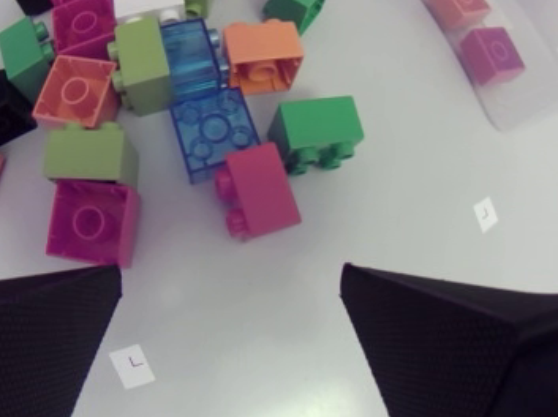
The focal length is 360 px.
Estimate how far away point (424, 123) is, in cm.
17.3
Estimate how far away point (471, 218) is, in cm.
16.3
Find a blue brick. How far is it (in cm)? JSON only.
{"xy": [207, 120], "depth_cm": 14.4}
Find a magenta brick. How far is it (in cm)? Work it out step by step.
Location: (261, 190)
Opposite edges: (240, 150), (267, 232)
Size in the image = sqrt((267 - 240)^2 + (232 - 150)^2) = 86 px
Physical size ≈ 3.1 cm
Depth = focal length * physical size / size in the image = 360 * 3.1 / 86 = 13.0 cm
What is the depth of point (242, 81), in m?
0.162
